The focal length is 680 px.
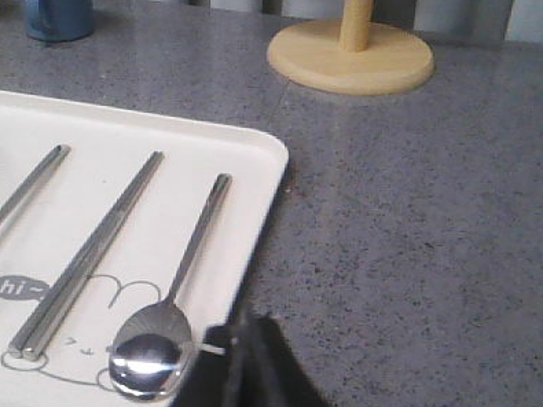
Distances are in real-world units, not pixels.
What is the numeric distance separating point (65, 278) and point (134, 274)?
3.6 centimetres

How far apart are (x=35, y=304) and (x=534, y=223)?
295 millimetres

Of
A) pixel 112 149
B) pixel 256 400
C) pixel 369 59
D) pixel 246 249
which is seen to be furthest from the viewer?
pixel 369 59

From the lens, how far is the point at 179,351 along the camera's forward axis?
310 millimetres

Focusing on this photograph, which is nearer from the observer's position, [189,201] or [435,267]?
[435,267]

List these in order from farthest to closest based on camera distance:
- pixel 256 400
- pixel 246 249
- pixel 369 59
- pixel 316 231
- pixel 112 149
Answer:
pixel 369 59 → pixel 112 149 → pixel 316 231 → pixel 246 249 → pixel 256 400

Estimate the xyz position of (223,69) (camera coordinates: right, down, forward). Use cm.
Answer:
(-4.2, -11.8, 59.3)

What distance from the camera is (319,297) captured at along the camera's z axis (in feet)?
1.175

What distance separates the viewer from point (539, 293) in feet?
1.219

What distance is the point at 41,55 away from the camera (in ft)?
1.955

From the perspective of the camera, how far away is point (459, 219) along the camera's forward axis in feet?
1.391

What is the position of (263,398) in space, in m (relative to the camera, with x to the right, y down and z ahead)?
(-0.001, 0.025, 0.088)

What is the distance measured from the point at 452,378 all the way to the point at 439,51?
407 mm

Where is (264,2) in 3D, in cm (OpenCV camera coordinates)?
(-0.8, -21.8, 73.0)

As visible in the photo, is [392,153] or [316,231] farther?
[392,153]

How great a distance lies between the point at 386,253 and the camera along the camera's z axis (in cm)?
39.2

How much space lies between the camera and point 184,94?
1.799 feet

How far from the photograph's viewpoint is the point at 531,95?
0.579 metres

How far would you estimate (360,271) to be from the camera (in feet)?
1.240

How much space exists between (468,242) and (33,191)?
0.267 meters

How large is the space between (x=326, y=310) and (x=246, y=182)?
12.1 centimetres

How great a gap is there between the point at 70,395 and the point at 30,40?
42.8cm

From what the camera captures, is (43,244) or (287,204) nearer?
(43,244)
